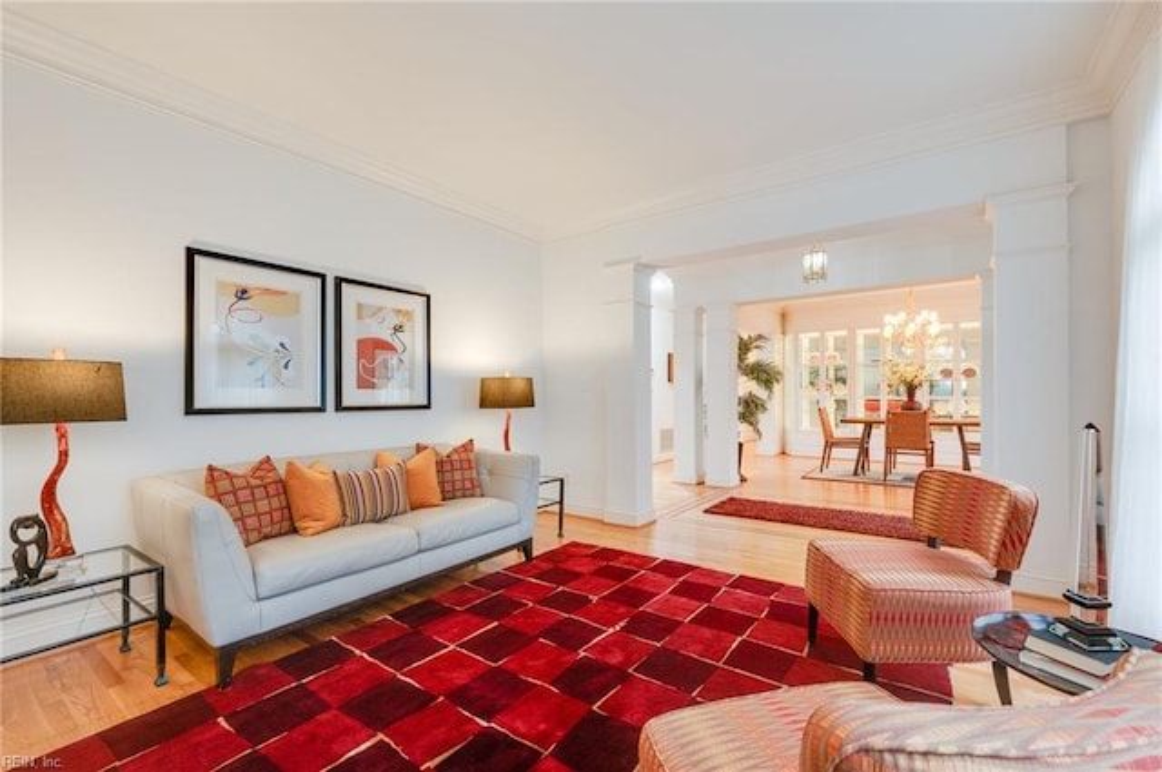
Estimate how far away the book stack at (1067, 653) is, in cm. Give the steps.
Edges: (1026, 636), (1116, 667)
Real size: about 25.5 cm
Size in the image = sqrt((1116 - 1026)^2 + (667 - 636)^2) = 95 px
Focal length: about 520 px
Depth = focal length * real size / size in the image = 520 * 25.5 / 95 = 139.6 cm
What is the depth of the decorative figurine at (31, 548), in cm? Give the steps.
Edges: (28, 514), (28, 586)
Real size: about 28.1 cm
Size in the image = 586 - 514 = 72 px
Depth = focal length * real size / size in the image = 520 * 28.1 / 72 = 202.9 cm
